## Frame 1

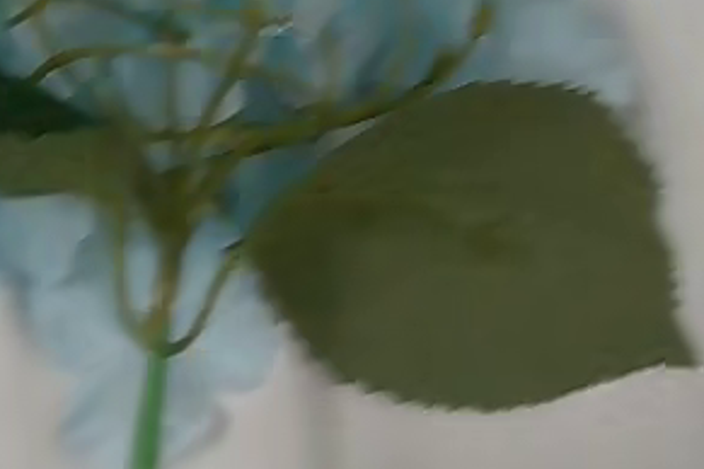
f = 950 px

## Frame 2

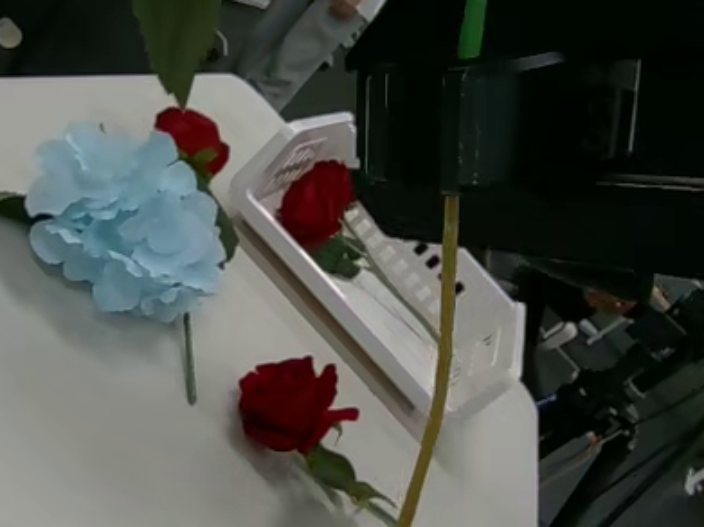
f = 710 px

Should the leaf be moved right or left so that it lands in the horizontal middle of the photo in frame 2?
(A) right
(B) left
A
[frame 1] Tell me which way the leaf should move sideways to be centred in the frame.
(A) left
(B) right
A
